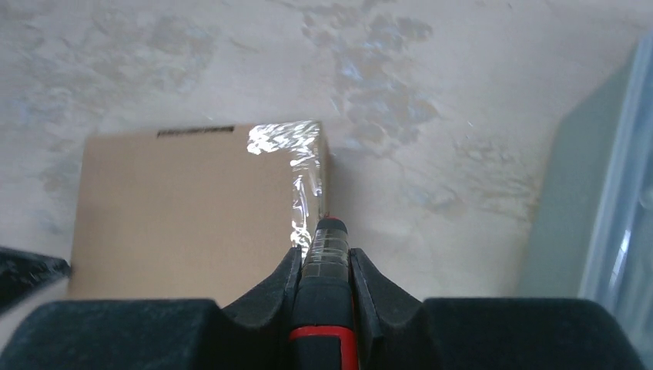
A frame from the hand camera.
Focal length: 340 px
Is the point at [585, 309] nearer to the point the photo was taken from than the point at [625, 44]? Write 1 for yes and 0 for no. 1
Are the camera and the point at [28, 195] separated by more than 13 cm? Write 1 for yes and 0 for no. 1
distance the point at [625, 44] and the point at [120, 64]
I need it in centimetres. Just the number. 48.6
is the point at [244, 76] closer than 10 cm to the camera
Write 1 for yes and 0 for no. 0
